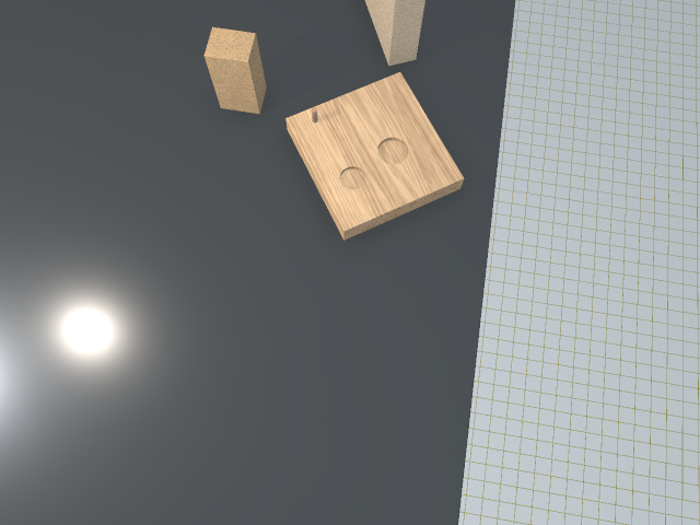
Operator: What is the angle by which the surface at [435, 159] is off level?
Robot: 0°.
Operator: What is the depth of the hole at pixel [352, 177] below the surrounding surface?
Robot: 7 mm.
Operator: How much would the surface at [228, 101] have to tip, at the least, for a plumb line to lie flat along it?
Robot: 0°.
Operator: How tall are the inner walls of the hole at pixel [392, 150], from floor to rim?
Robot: 9 mm.
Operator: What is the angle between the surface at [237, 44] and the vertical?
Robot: 90°.
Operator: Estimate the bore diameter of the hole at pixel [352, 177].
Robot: 39 mm.
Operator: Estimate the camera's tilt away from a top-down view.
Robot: 20°.
